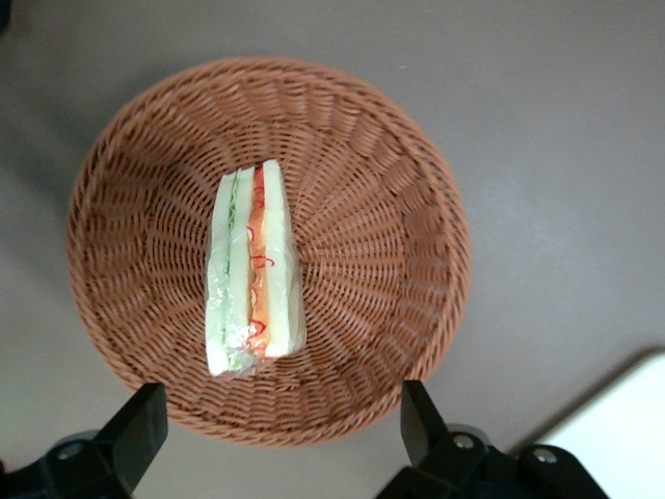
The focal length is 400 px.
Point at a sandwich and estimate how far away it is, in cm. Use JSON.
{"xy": [254, 273], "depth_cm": 24.8}
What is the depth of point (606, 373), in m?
0.37
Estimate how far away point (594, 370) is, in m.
0.37
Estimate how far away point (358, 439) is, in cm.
38.7
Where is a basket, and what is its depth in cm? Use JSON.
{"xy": [364, 207], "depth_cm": 31.8}
